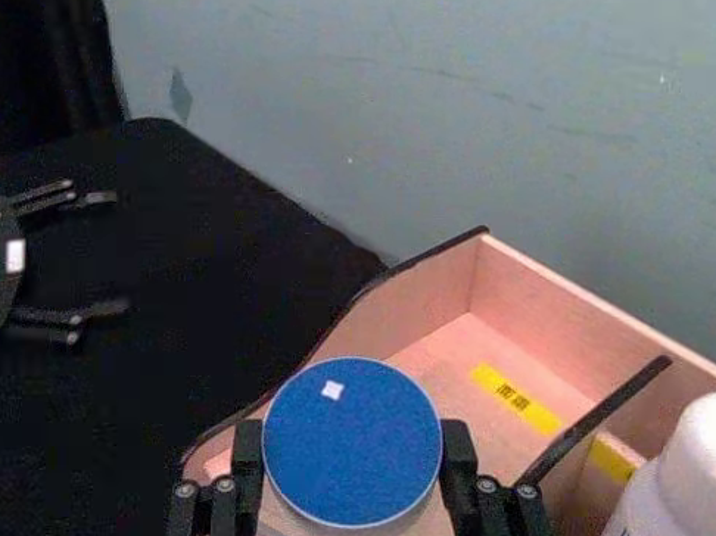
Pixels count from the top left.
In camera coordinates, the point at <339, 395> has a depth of 157 mm.
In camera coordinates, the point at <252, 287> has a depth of 493 mm.
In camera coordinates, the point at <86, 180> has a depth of 646 mm.
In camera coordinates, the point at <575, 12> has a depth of 305 mm.
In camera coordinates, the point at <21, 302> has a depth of 295 mm.
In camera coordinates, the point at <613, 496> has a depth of 230 mm.
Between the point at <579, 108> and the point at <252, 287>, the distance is 291 mm.
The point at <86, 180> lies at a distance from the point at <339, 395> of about 593 mm.
